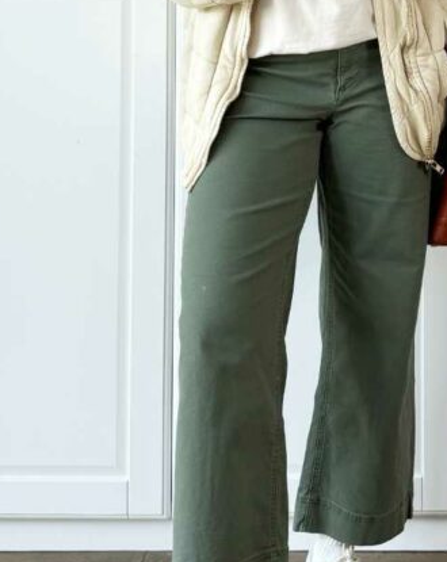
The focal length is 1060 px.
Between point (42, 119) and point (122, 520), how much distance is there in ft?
2.42

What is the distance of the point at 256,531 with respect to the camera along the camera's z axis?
147cm

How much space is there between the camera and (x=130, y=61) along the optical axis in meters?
1.89

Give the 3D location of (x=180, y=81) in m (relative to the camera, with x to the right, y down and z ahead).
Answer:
(-0.07, -0.33, 1.76)

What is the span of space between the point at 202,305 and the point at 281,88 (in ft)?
1.02

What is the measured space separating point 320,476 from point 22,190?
0.74 m

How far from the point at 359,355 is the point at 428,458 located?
0.45 metres

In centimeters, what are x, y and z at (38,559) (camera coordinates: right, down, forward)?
(-32, 49, 201)

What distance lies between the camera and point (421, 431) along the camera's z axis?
1935 mm

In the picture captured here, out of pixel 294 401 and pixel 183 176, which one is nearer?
pixel 183 176

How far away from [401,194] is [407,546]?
2.61 feet

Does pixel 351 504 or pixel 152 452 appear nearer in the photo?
pixel 351 504

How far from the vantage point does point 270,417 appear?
1.47 metres

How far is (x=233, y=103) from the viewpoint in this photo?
1440 mm

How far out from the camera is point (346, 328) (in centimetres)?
158

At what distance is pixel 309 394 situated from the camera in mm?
1924

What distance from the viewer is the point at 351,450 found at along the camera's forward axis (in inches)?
63.2

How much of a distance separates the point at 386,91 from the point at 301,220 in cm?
22

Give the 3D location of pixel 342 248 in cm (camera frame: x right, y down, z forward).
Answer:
(17, -5, 155)

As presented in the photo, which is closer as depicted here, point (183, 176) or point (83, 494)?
point (183, 176)

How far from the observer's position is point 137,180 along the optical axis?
1.91 meters
